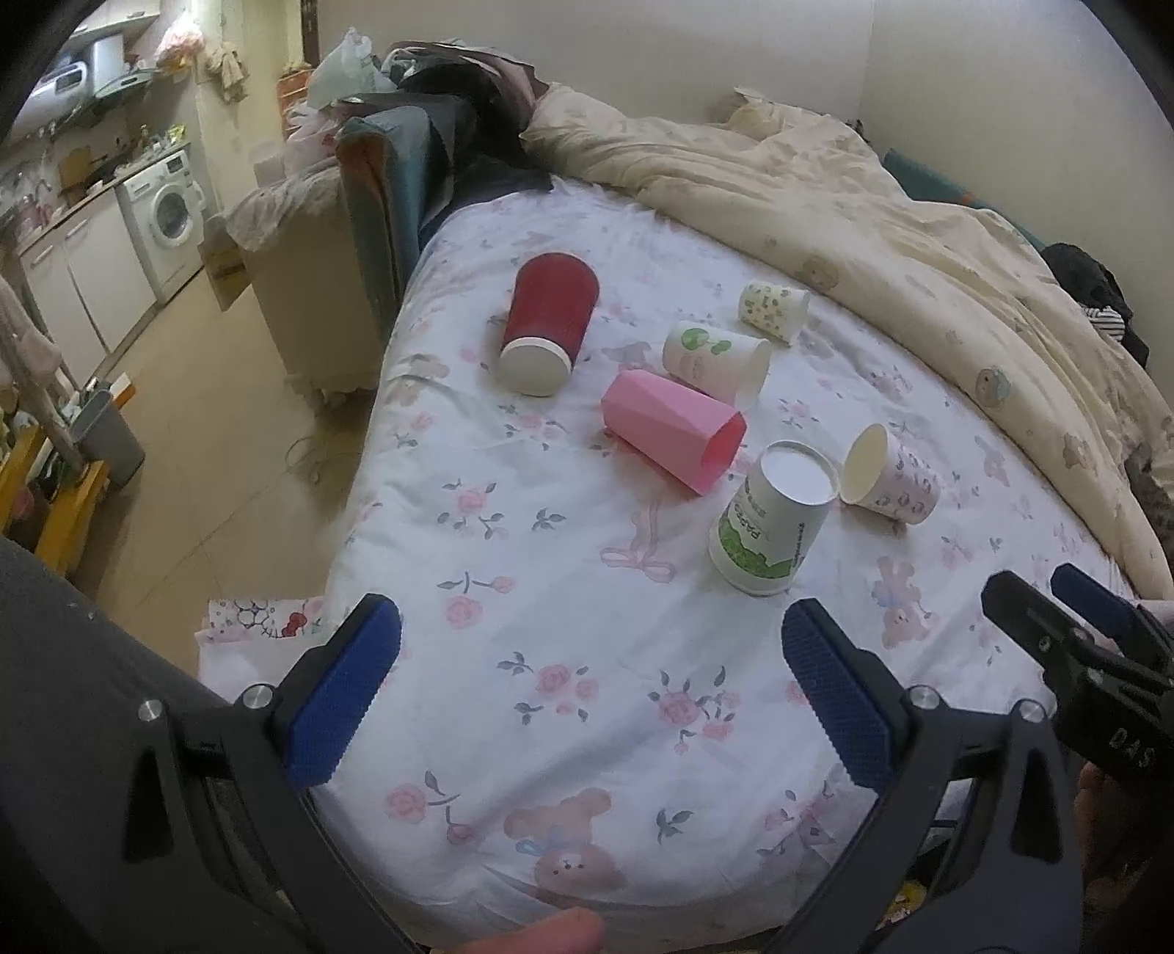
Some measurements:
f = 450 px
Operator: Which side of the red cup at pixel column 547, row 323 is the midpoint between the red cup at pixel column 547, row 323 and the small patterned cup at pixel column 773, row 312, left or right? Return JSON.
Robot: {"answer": "right"}
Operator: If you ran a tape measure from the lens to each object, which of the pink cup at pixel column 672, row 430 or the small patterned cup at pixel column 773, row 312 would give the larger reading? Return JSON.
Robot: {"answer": "the small patterned cup"}
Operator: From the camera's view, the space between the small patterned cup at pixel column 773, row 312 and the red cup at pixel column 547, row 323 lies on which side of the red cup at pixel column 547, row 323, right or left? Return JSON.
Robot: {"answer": "right"}
